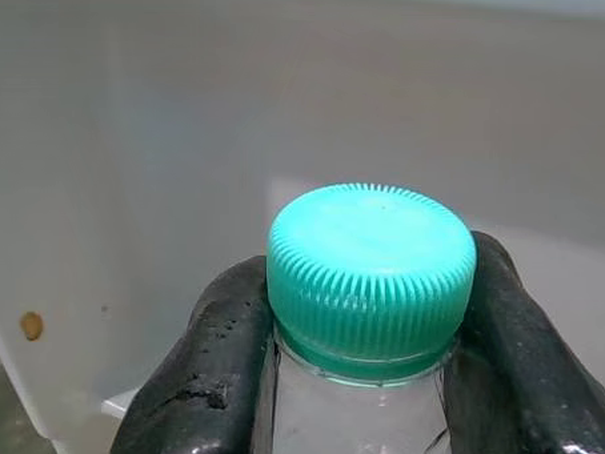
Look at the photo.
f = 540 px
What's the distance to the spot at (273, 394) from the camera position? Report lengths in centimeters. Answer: It's about 7.4 cm away.
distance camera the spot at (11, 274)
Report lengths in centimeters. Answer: About 20.9 cm from the camera.
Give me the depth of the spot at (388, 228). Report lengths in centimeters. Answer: Its depth is about 7.6 cm.
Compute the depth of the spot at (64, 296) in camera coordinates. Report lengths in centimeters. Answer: It's roughly 23.1 cm from the lens.
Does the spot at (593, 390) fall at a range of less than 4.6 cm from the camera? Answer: No.
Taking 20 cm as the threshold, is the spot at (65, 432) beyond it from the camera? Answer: Yes.
